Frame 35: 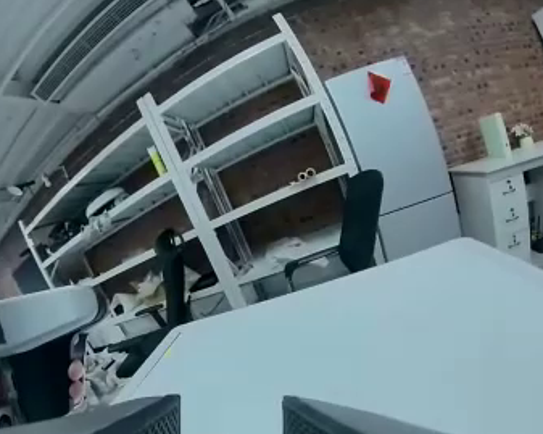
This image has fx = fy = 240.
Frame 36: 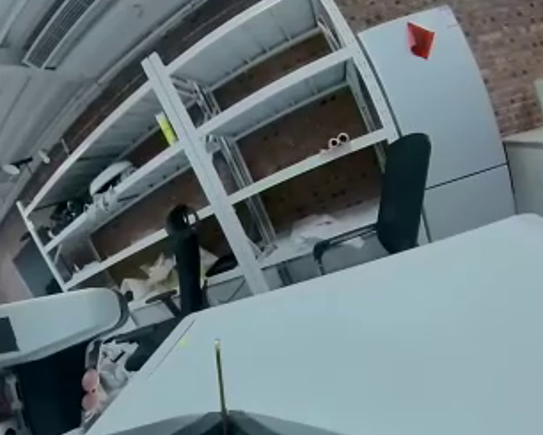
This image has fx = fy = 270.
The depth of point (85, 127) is 7.9 ft.
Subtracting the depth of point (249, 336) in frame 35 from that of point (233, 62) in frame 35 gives 3.2 ft.
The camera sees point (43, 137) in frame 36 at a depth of 8.1 ft.
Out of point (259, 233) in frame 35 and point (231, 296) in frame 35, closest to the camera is point (231, 296) in frame 35.
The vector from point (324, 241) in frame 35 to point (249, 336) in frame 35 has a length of 4.4 ft.
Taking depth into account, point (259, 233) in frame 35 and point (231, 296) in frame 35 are 2.4 ft apart.
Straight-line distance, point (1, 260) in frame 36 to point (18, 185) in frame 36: 6.8 ft.
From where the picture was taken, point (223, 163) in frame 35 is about 6.9 ft away.
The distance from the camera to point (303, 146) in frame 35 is 6.8 ft.
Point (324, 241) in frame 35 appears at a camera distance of 5.6 ft.
